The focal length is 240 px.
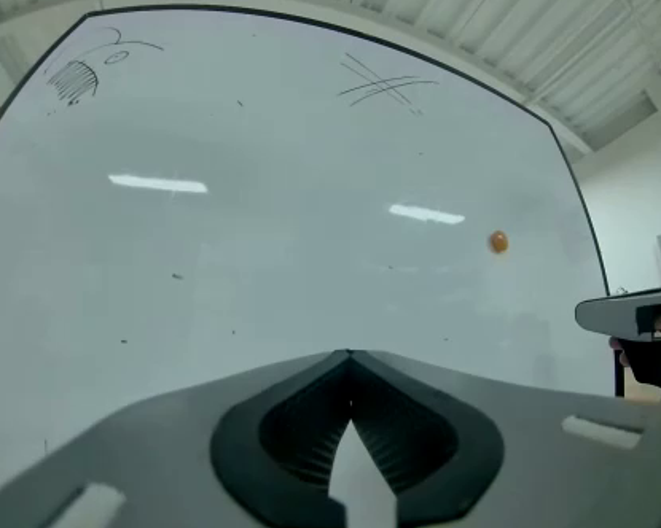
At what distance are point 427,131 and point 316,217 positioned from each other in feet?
0.782

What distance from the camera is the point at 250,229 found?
21.8cm

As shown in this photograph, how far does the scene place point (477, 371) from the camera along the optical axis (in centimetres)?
23.3

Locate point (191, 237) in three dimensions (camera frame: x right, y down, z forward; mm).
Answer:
(-125, -22, 203)

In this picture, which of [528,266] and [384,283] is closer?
[384,283]

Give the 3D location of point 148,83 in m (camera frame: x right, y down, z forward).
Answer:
(-0.245, -0.227, 0.224)

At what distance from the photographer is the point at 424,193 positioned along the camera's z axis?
0.279m

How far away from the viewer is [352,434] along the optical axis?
0.606 feet

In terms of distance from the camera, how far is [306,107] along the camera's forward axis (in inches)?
10.60

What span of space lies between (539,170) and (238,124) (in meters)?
0.577

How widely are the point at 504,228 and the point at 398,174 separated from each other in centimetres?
18.6

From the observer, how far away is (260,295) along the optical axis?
0.676 feet

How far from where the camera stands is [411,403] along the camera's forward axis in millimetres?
70

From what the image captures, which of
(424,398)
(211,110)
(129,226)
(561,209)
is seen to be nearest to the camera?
(424,398)

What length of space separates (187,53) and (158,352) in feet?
1.277

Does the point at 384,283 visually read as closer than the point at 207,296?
No

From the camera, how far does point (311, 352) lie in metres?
0.204

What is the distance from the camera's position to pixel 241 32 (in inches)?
11.07

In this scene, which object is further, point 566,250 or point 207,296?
point 566,250

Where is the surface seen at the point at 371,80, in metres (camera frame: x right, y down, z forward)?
(0.063, -0.295, 0.317)

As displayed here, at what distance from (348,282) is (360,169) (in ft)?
0.441

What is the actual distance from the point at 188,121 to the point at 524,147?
62.5 centimetres

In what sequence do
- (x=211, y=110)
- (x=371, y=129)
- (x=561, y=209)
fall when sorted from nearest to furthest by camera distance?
(x=211, y=110)
(x=371, y=129)
(x=561, y=209)
